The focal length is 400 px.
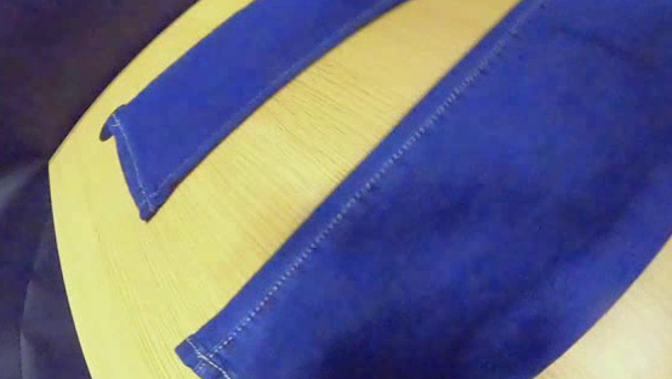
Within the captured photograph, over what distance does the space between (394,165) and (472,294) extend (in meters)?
0.08

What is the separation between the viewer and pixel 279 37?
31.7 centimetres

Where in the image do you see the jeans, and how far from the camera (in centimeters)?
(496,215), 16.9 centimeters

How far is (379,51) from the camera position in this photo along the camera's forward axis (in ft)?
0.86

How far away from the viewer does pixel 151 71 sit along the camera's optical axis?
1.343ft

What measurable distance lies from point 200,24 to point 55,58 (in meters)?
0.18

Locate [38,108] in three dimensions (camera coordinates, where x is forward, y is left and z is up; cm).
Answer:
(38.1, 37.1, 14.0)

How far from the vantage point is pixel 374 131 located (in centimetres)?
22.5

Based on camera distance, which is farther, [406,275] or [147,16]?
[147,16]

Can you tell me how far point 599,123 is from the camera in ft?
0.56

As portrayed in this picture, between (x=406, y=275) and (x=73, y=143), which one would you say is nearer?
(x=406, y=275)

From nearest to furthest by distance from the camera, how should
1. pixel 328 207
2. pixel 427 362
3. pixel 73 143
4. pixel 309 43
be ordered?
1. pixel 427 362
2. pixel 328 207
3. pixel 309 43
4. pixel 73 143

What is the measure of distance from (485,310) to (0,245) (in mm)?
579

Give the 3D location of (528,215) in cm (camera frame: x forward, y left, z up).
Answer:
(16.3, -8.8, -1.0)

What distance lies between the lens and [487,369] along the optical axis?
134 mm

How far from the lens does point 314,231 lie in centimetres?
20.1

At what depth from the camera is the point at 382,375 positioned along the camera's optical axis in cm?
15.0

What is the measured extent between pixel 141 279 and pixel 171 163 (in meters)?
0.11
